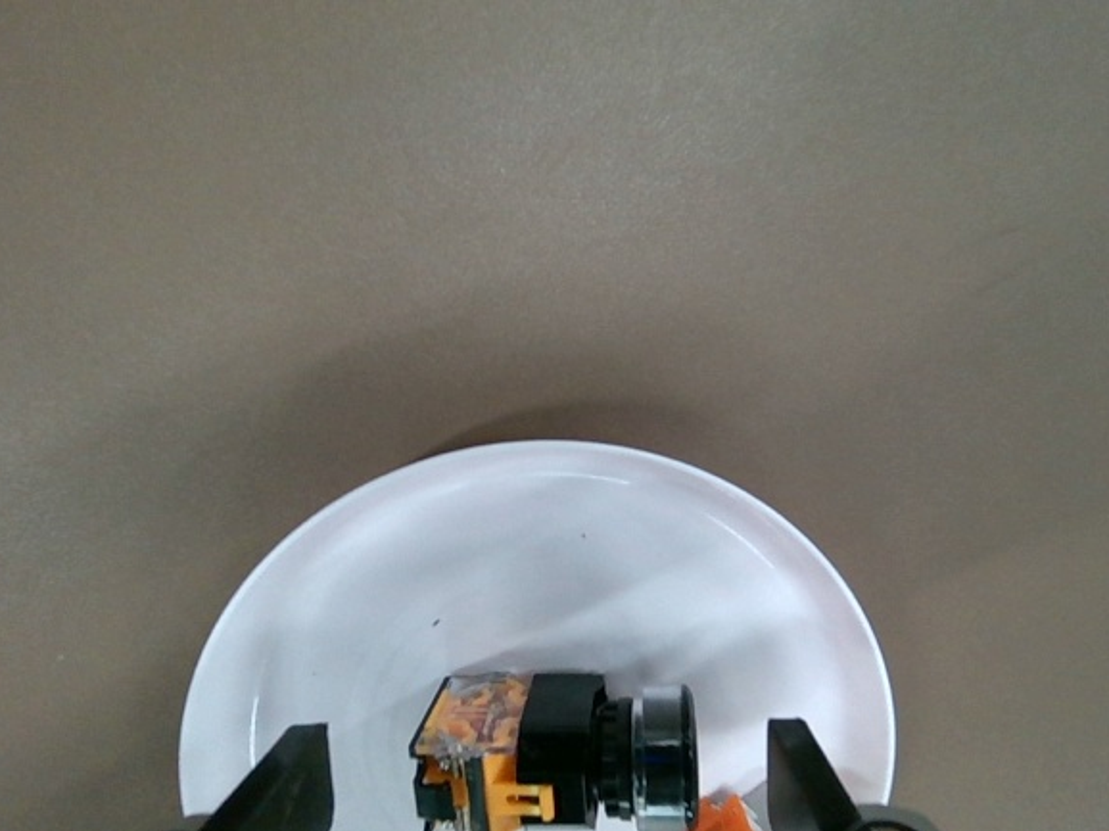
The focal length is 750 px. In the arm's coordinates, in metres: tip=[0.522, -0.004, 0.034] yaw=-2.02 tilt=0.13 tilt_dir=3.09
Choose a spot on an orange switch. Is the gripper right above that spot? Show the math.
Orange switch: pixel (555, 760)
Going straight down, the gripper lands at: (548, 648)
Offset right in the picture ≈ 0.001 m
Offset up in the picture ≈ -0.012 m
Picture right, in the arm's axes = (cos(yaw), sin(yaw)) = (cos(-2.02), sin(-2.02)) = (-0.434, -0.901)
Picture up, in the arm's axes = (-sin(yaw), cos(yaw)) = (0.901, -0.434)
Move = offset right × picture right + offset up × picture up = 0.001 × (-0.434, -0.901) + (-0.012) × (0.901, -0.434) = (-0.011, 0.004) m
New position = tip + move = (0.522, -0.004) + (-0.011, 0.004) = (0.511, 0.000) m
Length of the move = √((-0.011)² + 0.004²) = 0.012 m
Lined up (within 0.02 m)? 0.012 < 0.02, so yes
